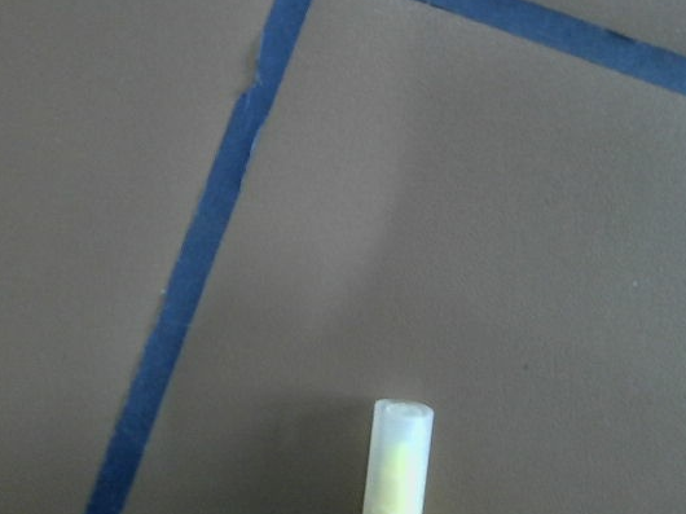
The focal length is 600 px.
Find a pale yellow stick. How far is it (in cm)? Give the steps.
Pixel: (400, 460)
Endpoints: (367, 460), (428, 466)
Apparent size = sqrt((428 - 367)^2 + (466 - 460)^2) = 61 px
Actual size ≈ 1.6 cm
Distance from the camera = focal length * actual size / apparent size = 600 * 1.6 / 61 = 15.7 cm
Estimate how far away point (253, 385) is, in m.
0.169
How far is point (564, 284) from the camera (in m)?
0.167
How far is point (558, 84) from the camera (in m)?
0.167
